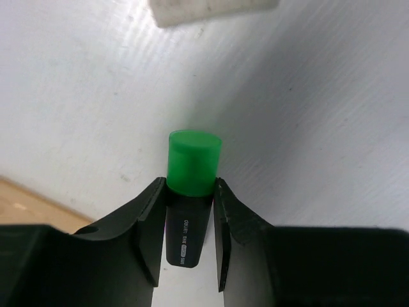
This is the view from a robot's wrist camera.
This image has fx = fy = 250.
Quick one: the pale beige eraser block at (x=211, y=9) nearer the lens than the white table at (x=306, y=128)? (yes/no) Yes
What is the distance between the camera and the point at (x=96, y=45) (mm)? Roughly 126 mm
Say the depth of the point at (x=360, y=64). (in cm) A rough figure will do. Roughly 12 cm
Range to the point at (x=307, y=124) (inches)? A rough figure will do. Roughly 6 in
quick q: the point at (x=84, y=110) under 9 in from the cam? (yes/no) Yes
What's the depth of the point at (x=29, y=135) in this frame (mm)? Roughly 157 mm
